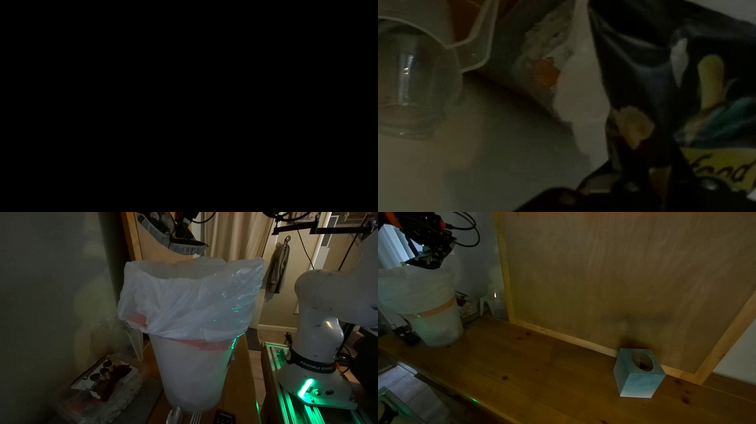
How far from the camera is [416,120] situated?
0.46 m

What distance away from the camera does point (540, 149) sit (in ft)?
2.07

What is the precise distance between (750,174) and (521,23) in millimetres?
415

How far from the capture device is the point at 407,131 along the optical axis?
1.538 ft

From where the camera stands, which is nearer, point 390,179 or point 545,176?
point 390,179

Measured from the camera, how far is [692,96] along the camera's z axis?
0.525ft

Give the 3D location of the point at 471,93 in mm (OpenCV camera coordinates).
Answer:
(-125, -16, 597)

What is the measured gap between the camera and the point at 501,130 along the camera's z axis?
23.55 inches

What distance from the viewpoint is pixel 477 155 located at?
0.55m

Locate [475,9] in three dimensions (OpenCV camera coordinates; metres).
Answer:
(-0.106, -0.112, 0.529)

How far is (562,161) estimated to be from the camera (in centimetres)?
65.3

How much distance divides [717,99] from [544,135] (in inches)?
19.52

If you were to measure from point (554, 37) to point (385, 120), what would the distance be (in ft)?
0.66

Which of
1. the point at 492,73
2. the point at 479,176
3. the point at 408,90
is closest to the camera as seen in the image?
the point at 408,90

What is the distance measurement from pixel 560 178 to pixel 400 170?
0.23 metres

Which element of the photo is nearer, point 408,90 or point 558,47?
point 408,90

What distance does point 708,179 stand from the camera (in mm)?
132

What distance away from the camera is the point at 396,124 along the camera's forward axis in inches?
17.95

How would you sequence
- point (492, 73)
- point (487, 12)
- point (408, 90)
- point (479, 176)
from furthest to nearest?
1. point (492, 73)
2. point (479, 176)
3. point (487, 12)
4. point (408, 90)

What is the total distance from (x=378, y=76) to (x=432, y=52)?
0.06m

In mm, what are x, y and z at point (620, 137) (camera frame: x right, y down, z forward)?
(19, 11, 162)

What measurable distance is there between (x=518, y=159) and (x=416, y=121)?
169 millimetres
